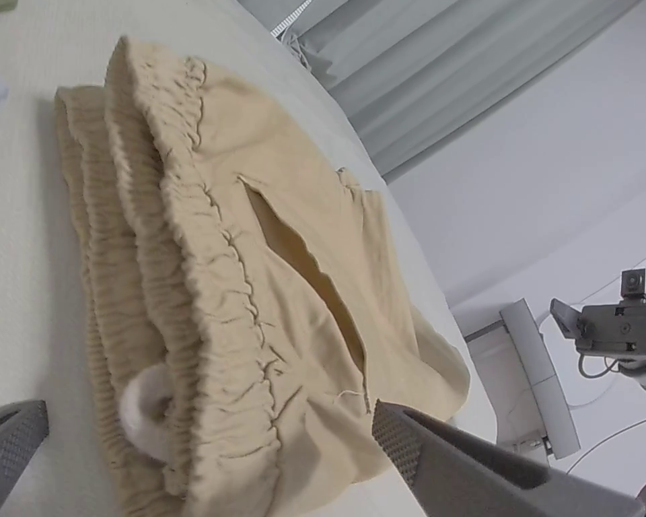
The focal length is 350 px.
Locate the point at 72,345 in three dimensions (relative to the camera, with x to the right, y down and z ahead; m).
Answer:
(-0.067, 0.026, 0.078)

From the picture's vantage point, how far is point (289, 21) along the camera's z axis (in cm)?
115.9

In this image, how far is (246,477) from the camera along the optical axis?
0.074m

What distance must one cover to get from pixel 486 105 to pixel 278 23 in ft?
4.664

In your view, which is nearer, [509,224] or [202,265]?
[202,265]

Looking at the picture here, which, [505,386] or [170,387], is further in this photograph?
[505,386]

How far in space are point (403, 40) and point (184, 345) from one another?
5.637 ft

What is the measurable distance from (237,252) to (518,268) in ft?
7.854

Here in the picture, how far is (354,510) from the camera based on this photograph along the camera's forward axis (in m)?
0.167

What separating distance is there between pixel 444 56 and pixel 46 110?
6.275 ft

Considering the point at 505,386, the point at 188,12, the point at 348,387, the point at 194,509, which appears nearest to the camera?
the point at 194,509

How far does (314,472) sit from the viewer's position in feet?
0.303

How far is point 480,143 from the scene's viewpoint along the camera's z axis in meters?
2.111

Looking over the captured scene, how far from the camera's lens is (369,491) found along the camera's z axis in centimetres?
18.9

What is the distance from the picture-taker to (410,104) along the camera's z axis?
1.779 m

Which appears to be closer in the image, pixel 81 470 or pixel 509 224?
pixel 81 470

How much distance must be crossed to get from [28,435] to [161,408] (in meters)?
0.032

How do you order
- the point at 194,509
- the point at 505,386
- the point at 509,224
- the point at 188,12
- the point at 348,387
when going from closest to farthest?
1. the point at 194,509
2. the point at 348,387
3. the point at 188,12
4. the point at 509,224
5. the point at 505,386

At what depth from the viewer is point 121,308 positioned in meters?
0.080

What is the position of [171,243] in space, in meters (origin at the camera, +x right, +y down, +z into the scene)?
(-0.037, -0.004, 0.079)

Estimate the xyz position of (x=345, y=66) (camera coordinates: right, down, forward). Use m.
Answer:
(0.138, -0.826, 1.443)

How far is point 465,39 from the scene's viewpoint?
1.545 metres

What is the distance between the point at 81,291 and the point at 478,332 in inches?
102.73
